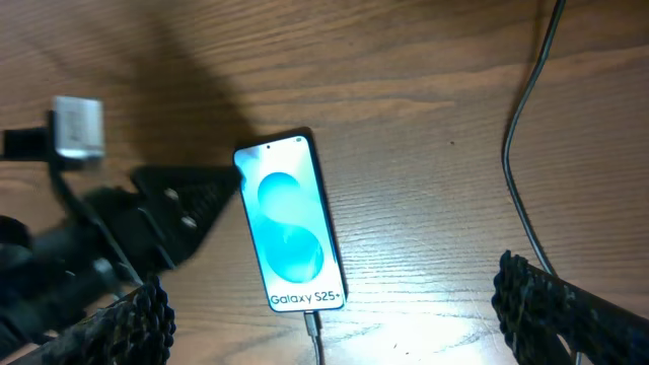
How long does the phone located at (282, 189) measure from end to end? Reply in plain English. About 0.158 m.
Estimate the distance from the camera to the phone located at (282, 189). Reply in plain English. The camera is 0.285 m from the phone located at (282, 189).
